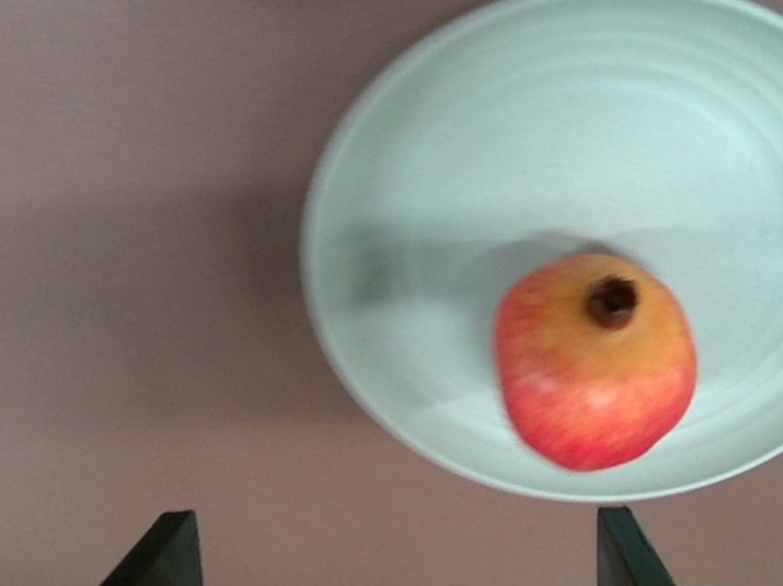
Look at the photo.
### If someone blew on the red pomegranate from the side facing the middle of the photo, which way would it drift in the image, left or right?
right

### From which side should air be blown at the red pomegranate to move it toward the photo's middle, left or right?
right

